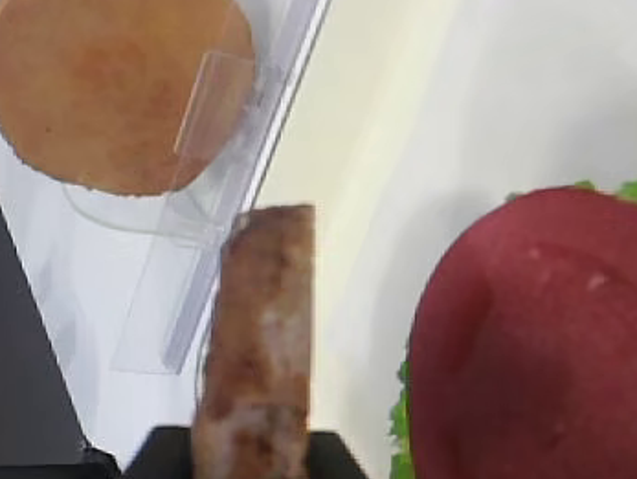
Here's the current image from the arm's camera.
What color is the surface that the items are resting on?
Mostly white
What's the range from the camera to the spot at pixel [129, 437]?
About 409 mm
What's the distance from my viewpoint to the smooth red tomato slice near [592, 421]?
About 156 mm
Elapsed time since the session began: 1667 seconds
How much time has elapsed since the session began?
1667 seconds have elapsed since the session began.
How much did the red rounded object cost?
Can't tell from the photo
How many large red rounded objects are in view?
One
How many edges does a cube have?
Twelve edges
